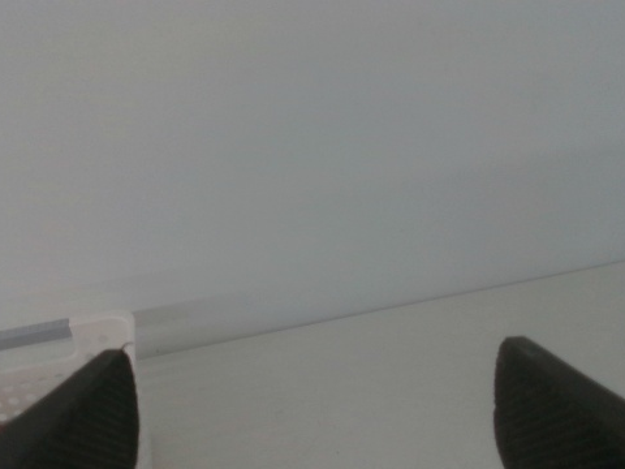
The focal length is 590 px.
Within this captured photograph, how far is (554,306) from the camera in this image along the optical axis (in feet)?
2.307

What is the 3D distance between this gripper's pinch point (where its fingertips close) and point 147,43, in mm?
436

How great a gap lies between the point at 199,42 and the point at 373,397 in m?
0.379

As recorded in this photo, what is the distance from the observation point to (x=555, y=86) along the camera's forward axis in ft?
1.975

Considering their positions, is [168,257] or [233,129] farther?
[168,257]

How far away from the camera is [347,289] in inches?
27.12

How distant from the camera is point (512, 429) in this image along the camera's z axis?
0.112m

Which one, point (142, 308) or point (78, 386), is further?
point (142, 308)

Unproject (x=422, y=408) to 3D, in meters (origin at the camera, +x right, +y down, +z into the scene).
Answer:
(0.109, 0.173, 0.589)

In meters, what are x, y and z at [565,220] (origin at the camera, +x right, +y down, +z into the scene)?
(0.298, -0.016, 0.706)

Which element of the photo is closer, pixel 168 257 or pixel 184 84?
pixel 184 84

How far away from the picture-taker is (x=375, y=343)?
0.666 meters

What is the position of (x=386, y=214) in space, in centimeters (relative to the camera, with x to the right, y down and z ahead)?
(8.0, -2.2, 64.2)

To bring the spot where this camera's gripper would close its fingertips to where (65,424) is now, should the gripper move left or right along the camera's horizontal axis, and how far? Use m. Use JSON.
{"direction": "left", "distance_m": 0.038}

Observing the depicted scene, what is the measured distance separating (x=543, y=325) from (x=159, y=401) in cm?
43.3

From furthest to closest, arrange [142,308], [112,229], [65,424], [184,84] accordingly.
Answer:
[142,308], [112,229], [184,84], [65,424]

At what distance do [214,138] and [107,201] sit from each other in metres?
0.118

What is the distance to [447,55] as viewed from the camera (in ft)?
1.824

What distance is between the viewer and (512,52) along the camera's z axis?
1.870 ft

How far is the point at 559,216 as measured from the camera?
0.700m

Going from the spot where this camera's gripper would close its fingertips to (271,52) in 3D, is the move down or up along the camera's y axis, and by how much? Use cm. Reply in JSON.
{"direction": "up", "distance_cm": 19.0}

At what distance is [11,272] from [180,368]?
201mm

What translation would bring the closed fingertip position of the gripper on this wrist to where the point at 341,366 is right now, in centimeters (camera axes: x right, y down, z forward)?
(3.1, 11.2, 52.1)

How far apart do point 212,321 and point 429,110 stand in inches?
12.91

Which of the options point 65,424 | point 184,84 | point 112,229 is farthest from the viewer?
point 112,229

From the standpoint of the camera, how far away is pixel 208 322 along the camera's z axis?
2.189 feet

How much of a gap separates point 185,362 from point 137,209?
19.3 cm
